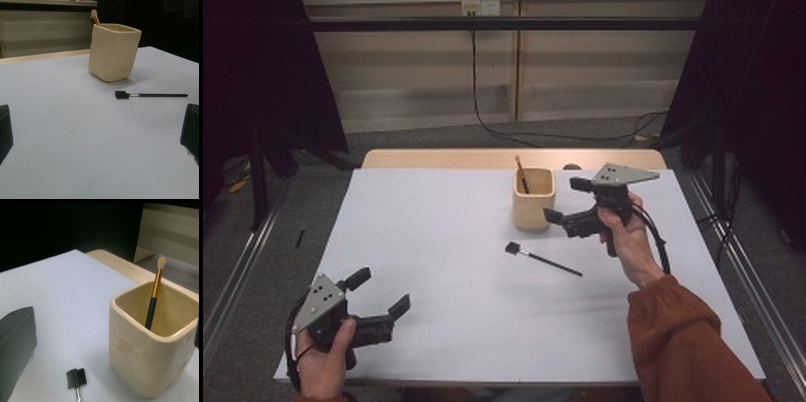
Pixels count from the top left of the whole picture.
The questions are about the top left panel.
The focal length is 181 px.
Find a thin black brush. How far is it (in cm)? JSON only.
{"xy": [150, 95], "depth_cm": 36.4}
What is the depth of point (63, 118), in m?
0.278
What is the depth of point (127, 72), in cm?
40.5
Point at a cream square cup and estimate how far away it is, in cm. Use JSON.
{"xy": [113, 52], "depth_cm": 35.9}
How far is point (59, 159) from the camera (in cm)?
21.2
